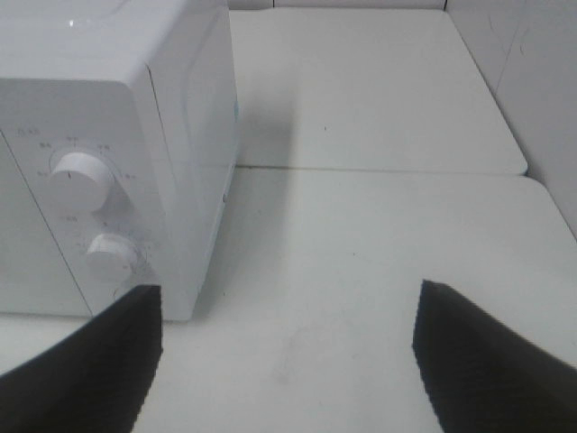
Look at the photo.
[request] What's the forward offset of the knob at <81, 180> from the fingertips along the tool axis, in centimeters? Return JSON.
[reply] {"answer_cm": 17.6}
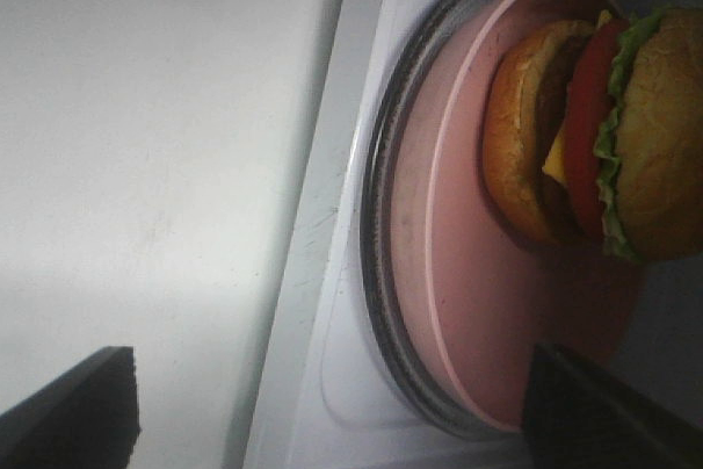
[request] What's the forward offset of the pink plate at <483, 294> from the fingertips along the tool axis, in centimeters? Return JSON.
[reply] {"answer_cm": 14.9}
